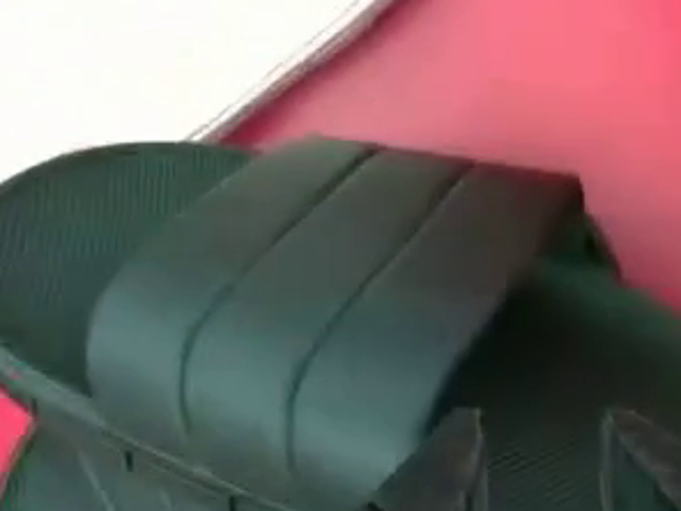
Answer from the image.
I need to know: is the point at (10, 360) nearer the camera than the point at (523, 118) is? Answer in JSON. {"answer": true}
I need to know: is the point at (60, 65) nearer the camera than the point at (330, 383) is? Answer in JSON. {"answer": false}
I need to know: is the point at (350, 470) nearer the camera than the point at (472, 459) is? Answer in JSON. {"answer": false}
